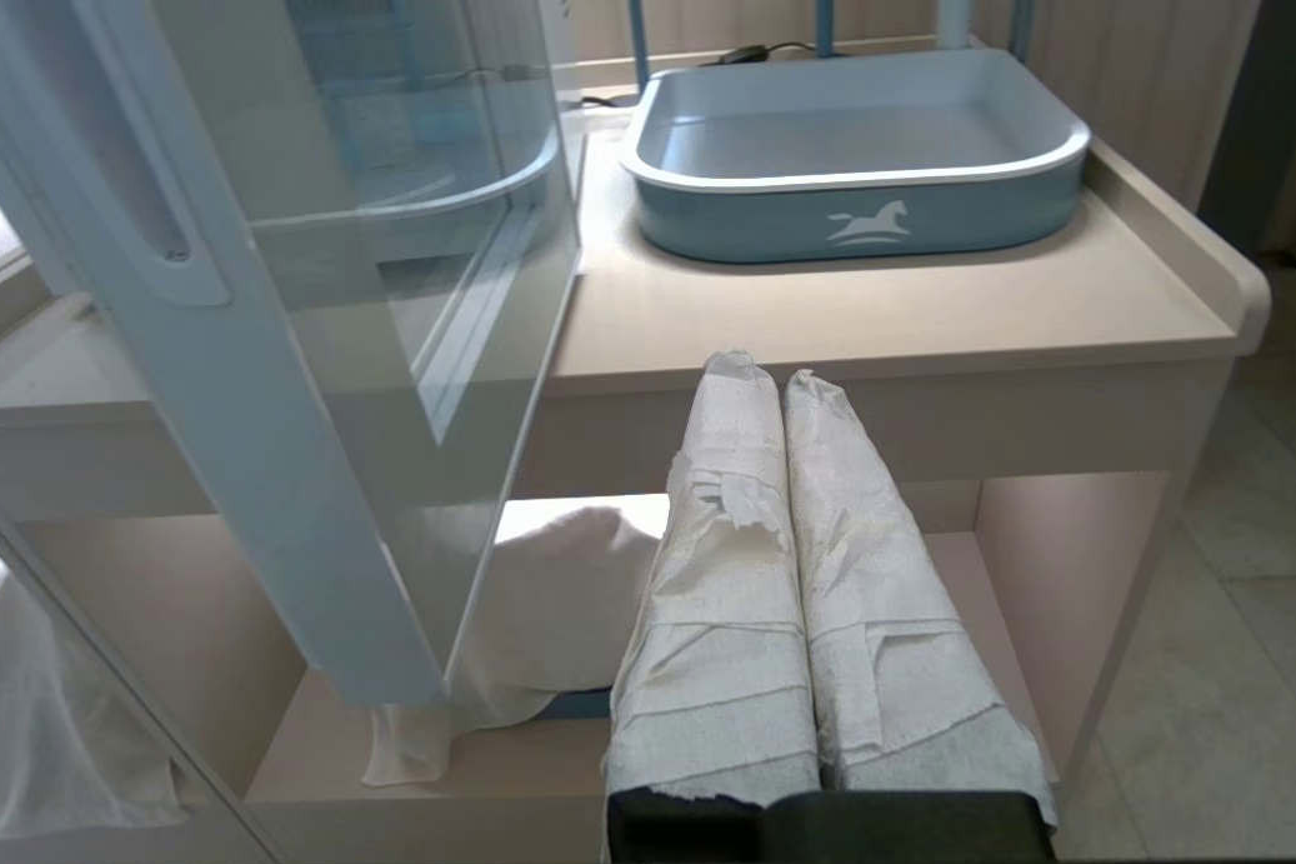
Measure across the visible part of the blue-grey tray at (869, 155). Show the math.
Actual size ≈ 31.9 cm
Opposite edges: (631, 172), (1088, 141)
Apparent size = √((1088 − 631)² + (172 − 141)²) = 458 px
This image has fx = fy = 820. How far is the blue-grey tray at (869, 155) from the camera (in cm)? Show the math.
Distance from the camera = focal length × actual size / apparent size = 820 × 31.9 / 458 = 57.1 cm
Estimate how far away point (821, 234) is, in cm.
56.0
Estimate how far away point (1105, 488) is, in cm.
63.3
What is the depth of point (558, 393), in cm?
48.9
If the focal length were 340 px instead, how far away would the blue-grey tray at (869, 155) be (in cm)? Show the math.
Distance from the camera = focal length × actual size / apparent size = 340 × 31.9 / 458 = 23.7 cm
